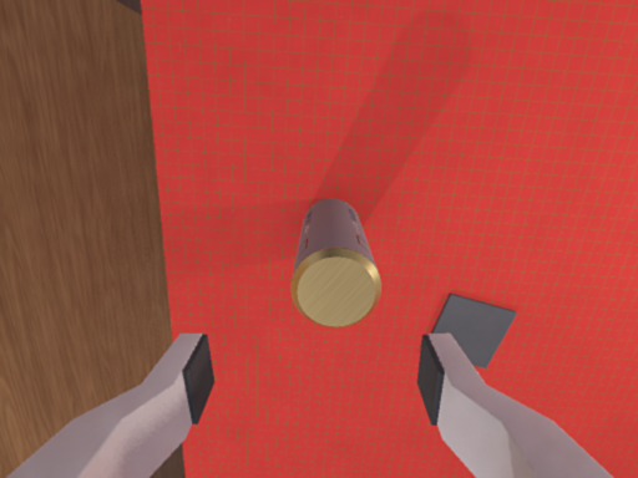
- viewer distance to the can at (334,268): 19.1 cm.
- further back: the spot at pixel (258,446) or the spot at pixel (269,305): The spot at pixel (258,446).
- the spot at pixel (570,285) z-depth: 34.1 cm.
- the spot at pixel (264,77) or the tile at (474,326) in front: The spot at pixel (264,77).
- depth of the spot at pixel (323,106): 28.8 cm.
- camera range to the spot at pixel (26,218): 58.5 cm.
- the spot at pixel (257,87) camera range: 28.4 cm.
